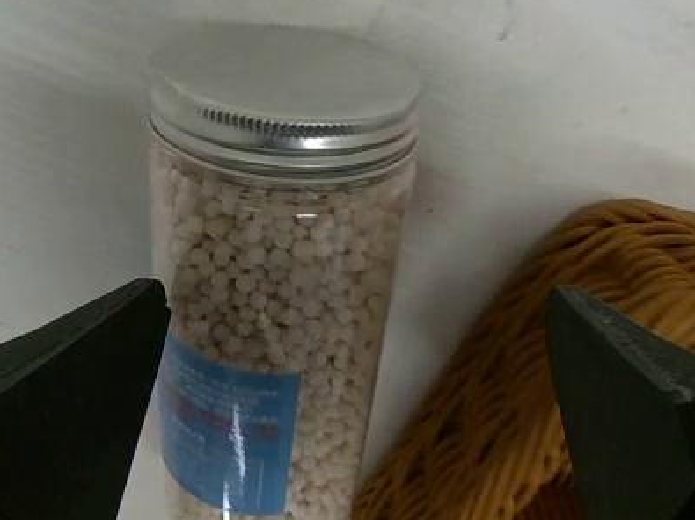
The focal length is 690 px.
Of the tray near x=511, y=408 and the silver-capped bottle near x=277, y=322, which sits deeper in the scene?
the tray
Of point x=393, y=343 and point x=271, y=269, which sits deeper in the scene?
point x=393, y=343
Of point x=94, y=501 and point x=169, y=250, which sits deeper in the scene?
point x=169, y=250
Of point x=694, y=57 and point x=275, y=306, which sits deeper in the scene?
point x=694, y=57
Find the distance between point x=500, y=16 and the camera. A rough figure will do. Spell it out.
seventeen centimetres
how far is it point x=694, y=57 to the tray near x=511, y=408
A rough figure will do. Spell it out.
eleven centimetres
